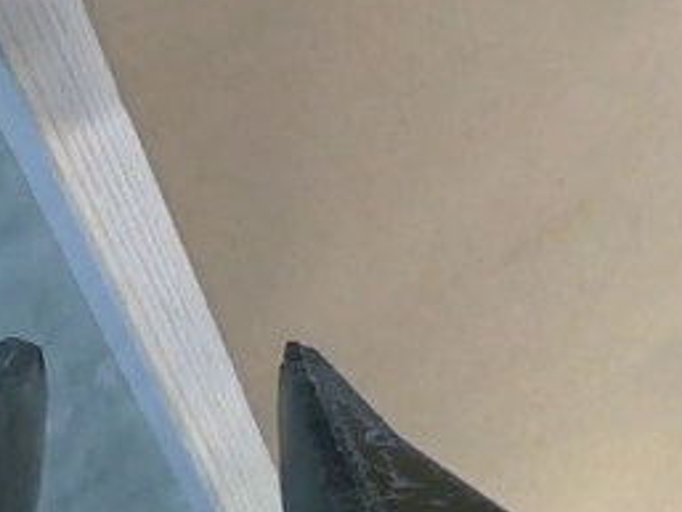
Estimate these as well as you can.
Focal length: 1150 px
The depth at pixel [134, 99] is 18.8 centimetres.
The range from the camera to pixel [532, 356] is 29.8 centimetres.
The estimated depth of pixel [1, 510] from the camera is 11.4 centimetres.
Comparing pixel [335, 51] with pixel [651, 136], the nearer to the camera is pixel [335, 51].
The estimated depth of pixel [436, 309] from the camera is 26.6 centimetres.
A string stretched from pixel [651, 136] to pixel [134, 99] would measure 15.2 centimetres.
The depth of pixel [237, 17] is 19.6 centimetres.
